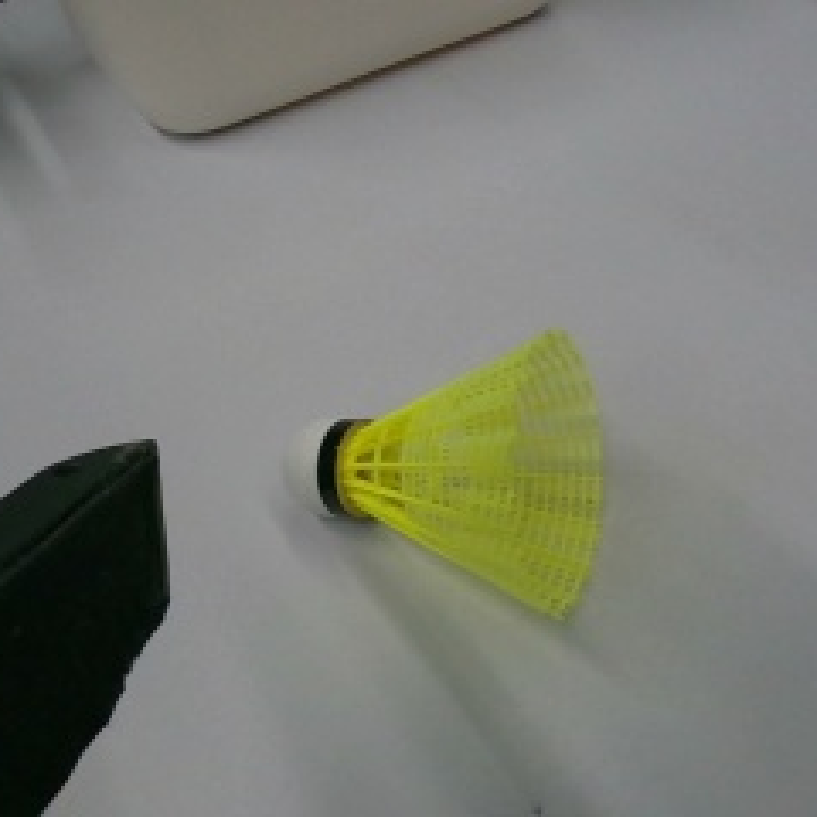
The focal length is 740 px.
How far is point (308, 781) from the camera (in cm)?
16.2
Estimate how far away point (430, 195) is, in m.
0.307
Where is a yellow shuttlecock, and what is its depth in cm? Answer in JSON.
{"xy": [474, 468], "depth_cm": 15.5}
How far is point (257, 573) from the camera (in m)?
0.198
